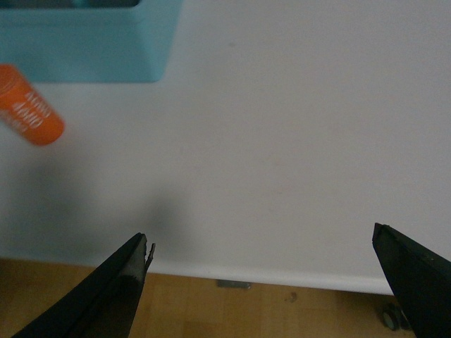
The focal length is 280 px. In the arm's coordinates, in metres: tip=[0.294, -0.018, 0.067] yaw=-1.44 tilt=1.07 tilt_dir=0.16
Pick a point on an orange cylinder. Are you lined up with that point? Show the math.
Orange cylinder: at (25, 112)
Spot straight below the gripper: (242, 327)
Error right in the image ≈ -0.220 m
Error up in the image ≈ 0.165 m
Image right, in the arm's axes = (cos(yaw), sin(yaw)) = (cos(-1.44), sin(-1.44)) = (0.130, -0.991)
Image up, in the arm's axes = (-sin(yaw), cos(yaw)) = (0.991, 0.130)
Move = error right × image right + error up × image up = -0.220 × (0.130, -0.991) + 0.165 × (0.991, 0.130) = (0.135, 0.239) m
Goal = tip + move = (0.294, -0.018) + (0.135, 0.239) = (0.429, 0.221) m
Length of the move = √(0.135² + 0.239²) = 0.274 m
Lined up (within 0.02 m)? 0.274 ≥ 0.02, so no
